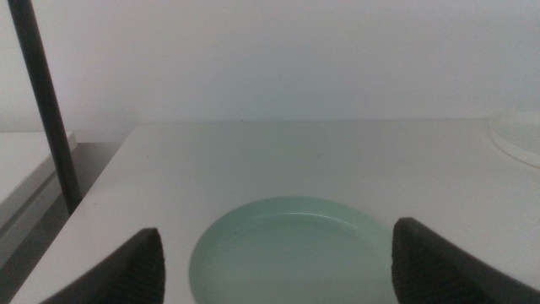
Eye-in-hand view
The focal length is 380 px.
Shift needed to aim at the dark pole at (23,16), excluding any forward motion? No need to be exact. For a straight-on approach to the dark pole at (23,16), shift the end effector 9 in left and 2 in up.
Forward distance along the tool axis, fingertips to the dark pole at (23,16)? No need to be exact. Only counting the approach direction, the dark pole at (23,16) is forward of the fingertip plane by 11 in.
